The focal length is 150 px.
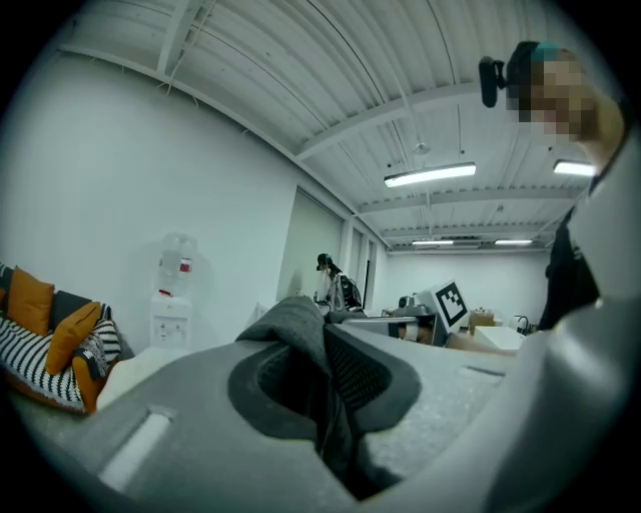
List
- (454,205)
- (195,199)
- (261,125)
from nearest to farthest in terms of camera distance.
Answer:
(195,199) → (261,125) → (454,205)

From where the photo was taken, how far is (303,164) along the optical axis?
6.500ft

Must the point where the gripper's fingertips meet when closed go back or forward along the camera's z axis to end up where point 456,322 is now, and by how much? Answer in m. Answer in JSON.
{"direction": "forward", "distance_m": 0.046}

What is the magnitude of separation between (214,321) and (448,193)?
3980 millimetres

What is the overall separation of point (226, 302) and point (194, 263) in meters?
0.499

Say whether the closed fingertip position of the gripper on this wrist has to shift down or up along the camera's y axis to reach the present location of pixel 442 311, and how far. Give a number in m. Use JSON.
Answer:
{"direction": "down", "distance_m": 0.022}

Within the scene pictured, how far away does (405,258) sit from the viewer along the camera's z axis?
492.7 centimetres

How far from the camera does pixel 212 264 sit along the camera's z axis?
1.274 meters

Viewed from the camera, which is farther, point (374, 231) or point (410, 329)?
point (374, 231)

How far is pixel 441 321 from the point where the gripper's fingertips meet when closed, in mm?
162

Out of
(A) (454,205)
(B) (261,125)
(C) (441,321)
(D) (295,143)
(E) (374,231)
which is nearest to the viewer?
(C) (441,321)

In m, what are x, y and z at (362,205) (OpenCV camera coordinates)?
(0.936, -1.114, 3.291)

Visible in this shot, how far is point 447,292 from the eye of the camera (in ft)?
0.578

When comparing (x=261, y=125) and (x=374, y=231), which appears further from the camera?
(x=374, y=231)

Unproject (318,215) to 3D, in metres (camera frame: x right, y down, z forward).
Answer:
(-0.036, -0.724, 2.762)

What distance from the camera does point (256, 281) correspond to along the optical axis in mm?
1643

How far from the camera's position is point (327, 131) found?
1.548 metres

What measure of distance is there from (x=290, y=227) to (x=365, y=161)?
1511mm

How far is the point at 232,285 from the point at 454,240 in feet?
17.761

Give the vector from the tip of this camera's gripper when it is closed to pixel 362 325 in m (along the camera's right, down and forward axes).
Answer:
(0.044, 0.036, 0.068)

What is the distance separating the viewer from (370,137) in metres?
1.591

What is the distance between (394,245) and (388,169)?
3.600m

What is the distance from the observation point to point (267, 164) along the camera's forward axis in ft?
5.701

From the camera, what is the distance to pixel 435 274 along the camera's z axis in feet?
14.033

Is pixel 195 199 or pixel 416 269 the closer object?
pixel 195 199

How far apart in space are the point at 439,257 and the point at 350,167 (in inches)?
170.47

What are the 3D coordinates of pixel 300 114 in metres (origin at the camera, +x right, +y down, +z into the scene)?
(-0.232, -1.631, 1.379)
